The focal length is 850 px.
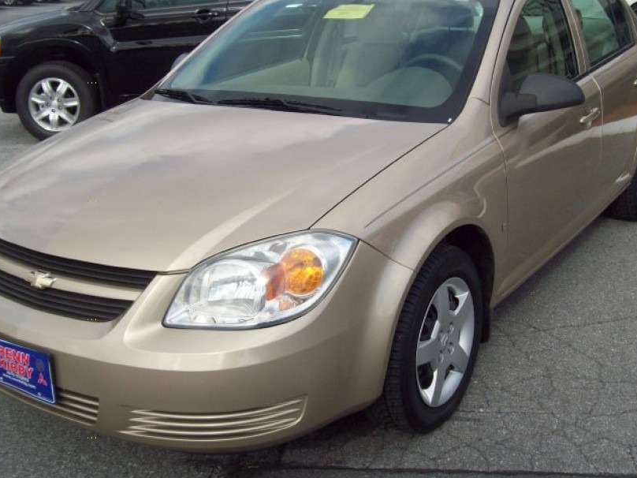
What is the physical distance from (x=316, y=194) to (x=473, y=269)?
0.77m

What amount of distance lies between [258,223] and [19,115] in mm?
6235

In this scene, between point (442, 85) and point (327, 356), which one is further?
point (442, 85)

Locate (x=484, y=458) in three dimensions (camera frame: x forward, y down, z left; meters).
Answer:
(2.95, 0.76, -0.58)

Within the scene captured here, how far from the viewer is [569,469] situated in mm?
2868

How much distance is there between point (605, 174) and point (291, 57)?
1841 mm

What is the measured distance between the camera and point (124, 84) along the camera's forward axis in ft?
26.7

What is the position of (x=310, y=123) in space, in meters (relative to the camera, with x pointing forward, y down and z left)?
(3.33, -0.45, 0.03)

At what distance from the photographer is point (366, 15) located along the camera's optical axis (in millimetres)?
3873

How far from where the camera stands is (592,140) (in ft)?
13.9

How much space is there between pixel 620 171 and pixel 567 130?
1.08 meters

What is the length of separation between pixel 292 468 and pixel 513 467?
0.75 metres

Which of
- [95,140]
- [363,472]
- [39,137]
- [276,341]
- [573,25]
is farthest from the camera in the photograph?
[39,137]

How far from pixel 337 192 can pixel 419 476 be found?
0.99 metres

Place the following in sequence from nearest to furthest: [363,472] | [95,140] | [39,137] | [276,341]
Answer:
[276,341] → [363,472] → [95,140] → [39,137]

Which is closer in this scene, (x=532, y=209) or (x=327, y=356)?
(x=327, y=356)

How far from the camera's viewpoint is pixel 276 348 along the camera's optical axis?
8.05 feet

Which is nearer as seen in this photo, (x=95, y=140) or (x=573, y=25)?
(x=95, y=140)

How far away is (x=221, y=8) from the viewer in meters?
8.07

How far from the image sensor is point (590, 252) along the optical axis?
16.5ft

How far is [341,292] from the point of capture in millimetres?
2549

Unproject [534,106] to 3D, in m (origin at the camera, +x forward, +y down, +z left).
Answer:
(3.42, -0.54, -0.88)

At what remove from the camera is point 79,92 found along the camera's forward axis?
318 inches
